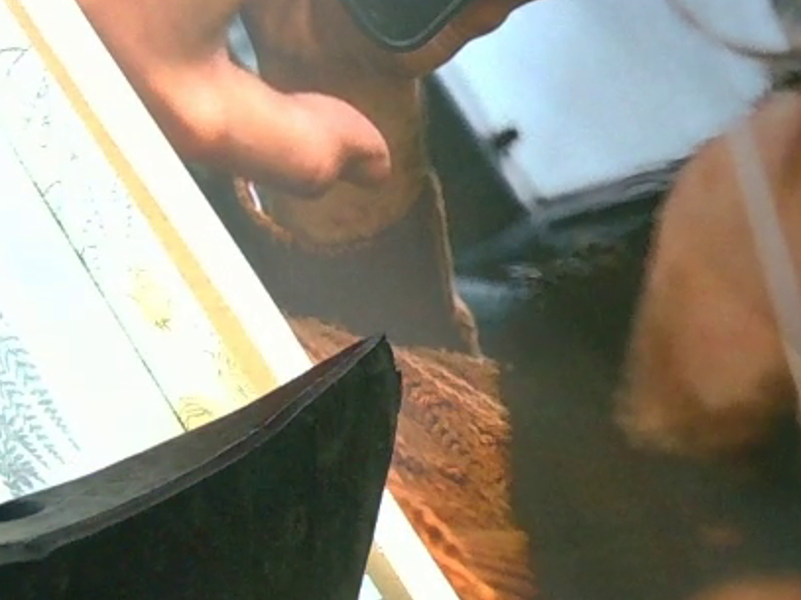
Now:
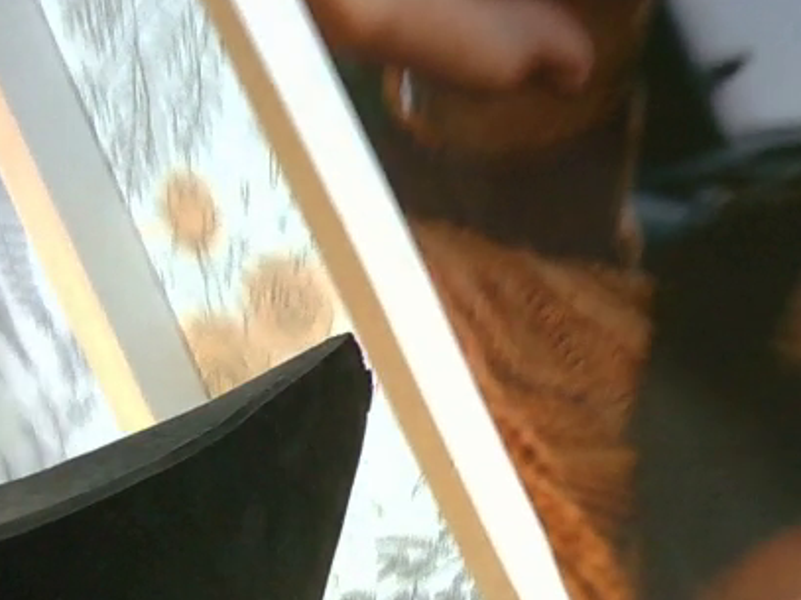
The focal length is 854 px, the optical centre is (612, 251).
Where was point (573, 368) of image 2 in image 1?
[449, 450]
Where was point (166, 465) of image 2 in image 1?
on the gripper
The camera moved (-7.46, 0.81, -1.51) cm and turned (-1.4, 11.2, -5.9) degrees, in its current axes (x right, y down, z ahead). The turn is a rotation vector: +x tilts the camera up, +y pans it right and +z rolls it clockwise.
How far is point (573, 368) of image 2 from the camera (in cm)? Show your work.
Match in image 1: (449, 450)
Lens distortion: small
With the camera's turn undone = (449, 450) rotated by (1.4, -11.2, 5.9) degrees = (248, 412)
Parallax in x = 248 - 573 = -325 px
Pixels from centre = 248 - 612 = -364 px
Depth = (focal length · move right - pixels from centre · move ahead) / parallax = (854 · (-7.46) - (-364) · (-1.51)) / (-325) = (-6370.84 - 549.64) / (-325) = -6920.48 / (-325) = 21.3 cm
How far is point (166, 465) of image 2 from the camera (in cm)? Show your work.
Match in image 1: it moves with the camera, so can't triangulate
Depth by eye ≈ 8.9 cm
